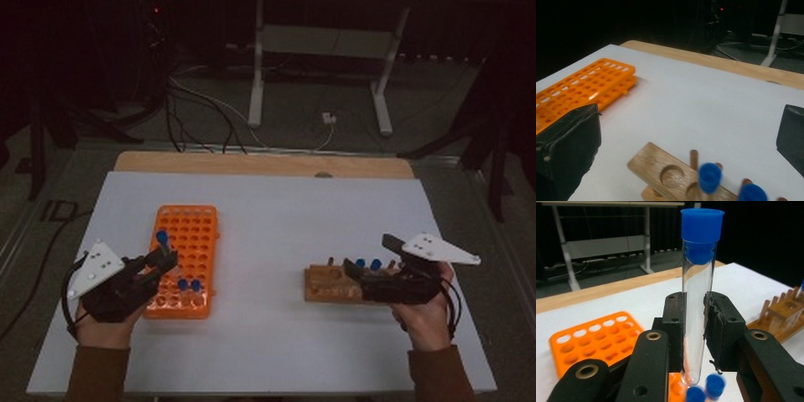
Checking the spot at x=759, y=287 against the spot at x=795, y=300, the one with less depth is the spot at x=795, y=300.
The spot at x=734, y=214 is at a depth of 128 centimetres.
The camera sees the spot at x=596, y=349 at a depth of 26 centimetres.
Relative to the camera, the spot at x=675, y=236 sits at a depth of 263 centimetres.
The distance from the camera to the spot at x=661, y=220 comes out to 237 centimetres.
